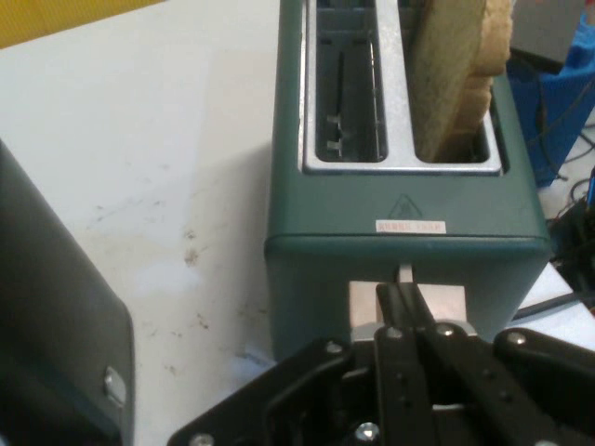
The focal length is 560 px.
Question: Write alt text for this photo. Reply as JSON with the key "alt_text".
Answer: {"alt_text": "A robot's black gripper in front of a dark green toaster with a slice of bread in one slot, on a white surface with crumbs."}

Question: Depth of pixel (377, 190) from the viewer?
Answer: about 26.1 cm

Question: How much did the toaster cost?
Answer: I can't tell the toaster's price from a photo.

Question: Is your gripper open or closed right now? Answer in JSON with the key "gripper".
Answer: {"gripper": "closed"}

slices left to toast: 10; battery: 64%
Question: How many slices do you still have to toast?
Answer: 10 slices

